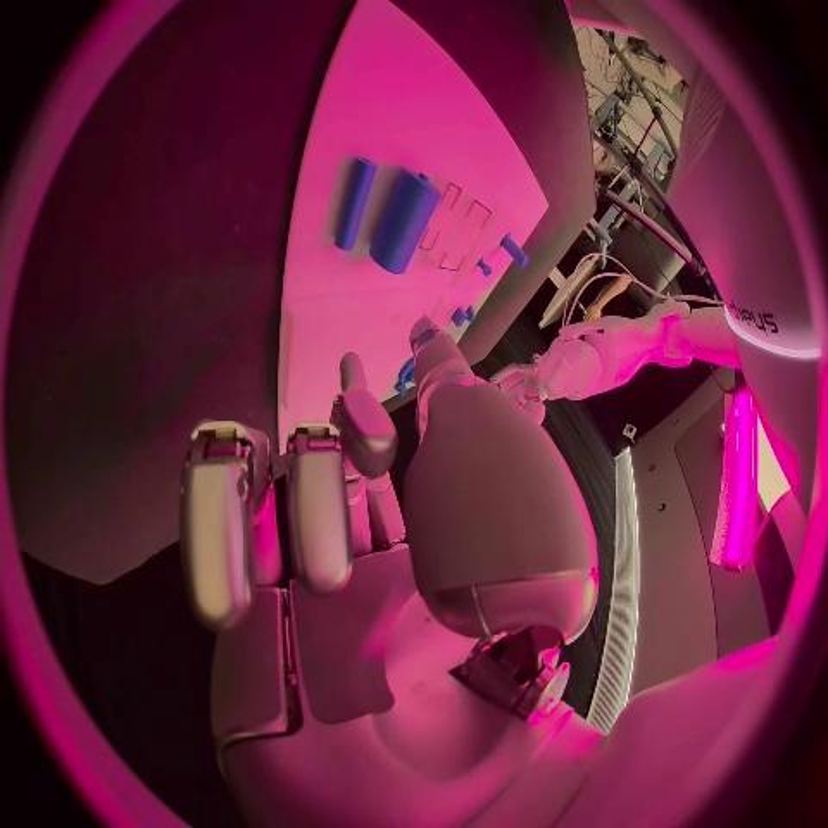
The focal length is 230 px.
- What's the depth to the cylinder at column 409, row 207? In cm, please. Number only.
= 13.3
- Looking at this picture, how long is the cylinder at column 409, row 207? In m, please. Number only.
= 0.060
